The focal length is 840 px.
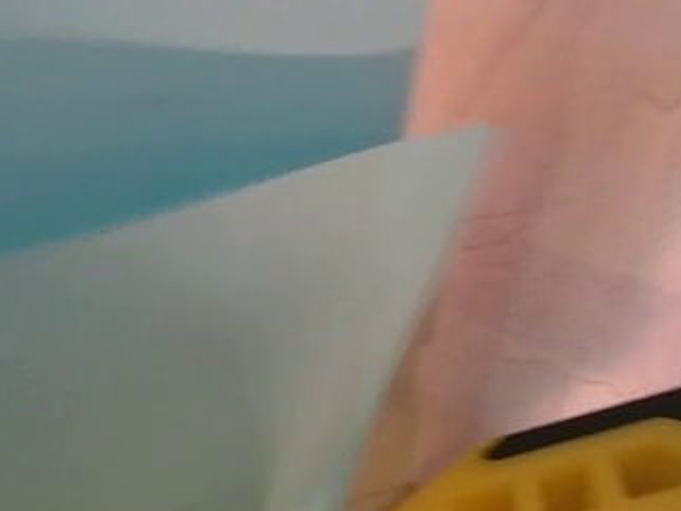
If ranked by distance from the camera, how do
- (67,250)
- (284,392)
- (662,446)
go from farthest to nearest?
(662,446), (284,392), (67,250)

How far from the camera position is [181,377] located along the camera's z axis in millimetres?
73

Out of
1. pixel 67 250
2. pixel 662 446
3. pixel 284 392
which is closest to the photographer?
pixel 67 250

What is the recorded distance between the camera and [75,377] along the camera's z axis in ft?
0.209

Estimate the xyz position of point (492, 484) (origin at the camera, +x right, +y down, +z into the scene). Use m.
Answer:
(0.022, 0.033, 0.122)

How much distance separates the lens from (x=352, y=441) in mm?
106

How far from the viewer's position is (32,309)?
6.0 centimetres

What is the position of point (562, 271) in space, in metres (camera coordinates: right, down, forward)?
(0.039, 0.003, 0.150)

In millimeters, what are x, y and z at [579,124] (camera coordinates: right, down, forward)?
(37, -20, 135)

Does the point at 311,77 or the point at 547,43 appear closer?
the point at 311,77

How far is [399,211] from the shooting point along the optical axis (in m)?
0.098

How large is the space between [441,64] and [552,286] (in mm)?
61

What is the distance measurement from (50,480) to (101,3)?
3.7cm

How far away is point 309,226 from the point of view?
8.4cm

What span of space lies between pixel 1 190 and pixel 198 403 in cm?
2.7

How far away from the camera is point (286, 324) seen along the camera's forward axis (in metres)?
0.083

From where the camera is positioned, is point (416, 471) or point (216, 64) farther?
point (416, 471)

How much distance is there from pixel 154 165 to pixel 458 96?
4.7 centimetres

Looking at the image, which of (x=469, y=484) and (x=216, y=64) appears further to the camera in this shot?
(x=469, y=484)

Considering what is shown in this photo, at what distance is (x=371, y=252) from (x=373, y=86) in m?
0.018

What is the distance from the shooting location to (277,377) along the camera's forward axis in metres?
0.085

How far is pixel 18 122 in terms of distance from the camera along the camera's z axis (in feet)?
0.194

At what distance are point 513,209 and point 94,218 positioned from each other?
75mm
